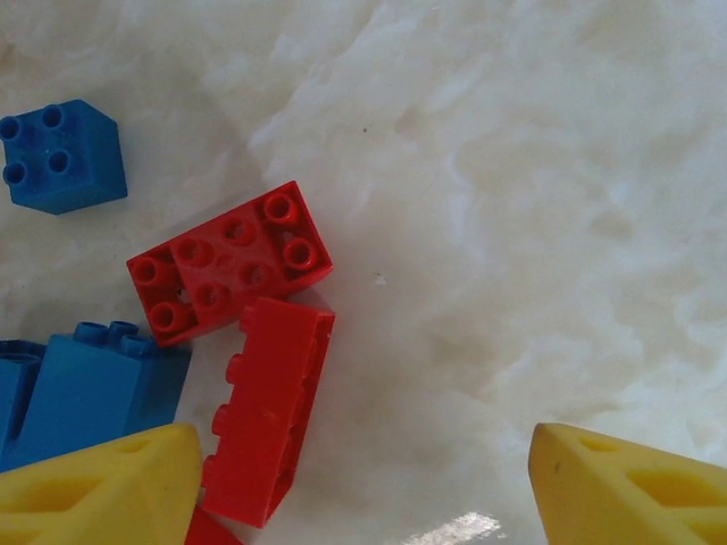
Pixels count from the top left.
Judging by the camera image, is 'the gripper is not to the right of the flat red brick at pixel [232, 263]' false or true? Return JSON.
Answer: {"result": "false"}
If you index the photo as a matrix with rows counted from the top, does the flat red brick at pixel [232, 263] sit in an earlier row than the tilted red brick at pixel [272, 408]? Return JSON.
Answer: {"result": "yes"}
